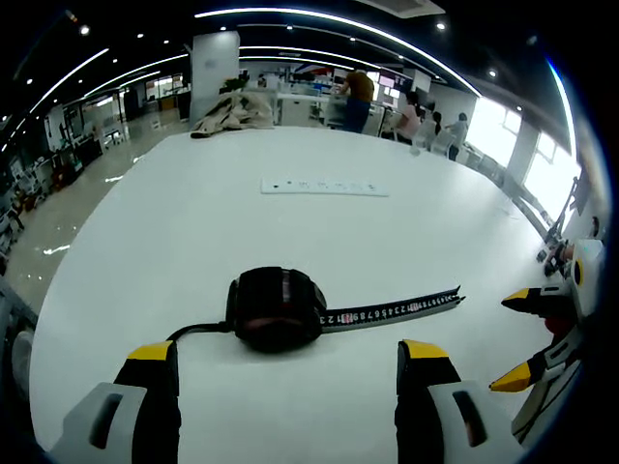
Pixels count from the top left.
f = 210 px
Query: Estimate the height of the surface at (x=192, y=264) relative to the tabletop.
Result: 0 millimetres
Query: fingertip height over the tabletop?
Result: 95 millimetres
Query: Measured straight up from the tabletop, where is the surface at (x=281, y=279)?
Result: 84 millimetres
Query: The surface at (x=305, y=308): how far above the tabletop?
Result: 73 millimetres
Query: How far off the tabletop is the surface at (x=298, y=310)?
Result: 74 millimetres
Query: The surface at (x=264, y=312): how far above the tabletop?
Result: 75 millimetres
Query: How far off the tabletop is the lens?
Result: 217 millimetres
